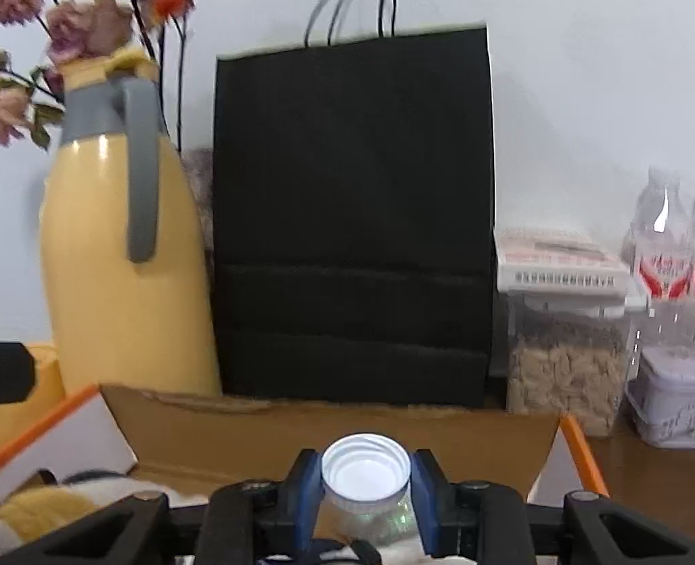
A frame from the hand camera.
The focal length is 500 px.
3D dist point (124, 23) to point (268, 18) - 18.6cm.
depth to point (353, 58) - 39.4cm.
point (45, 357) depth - 39.9cm.
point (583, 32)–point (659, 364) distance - 32.6cm.
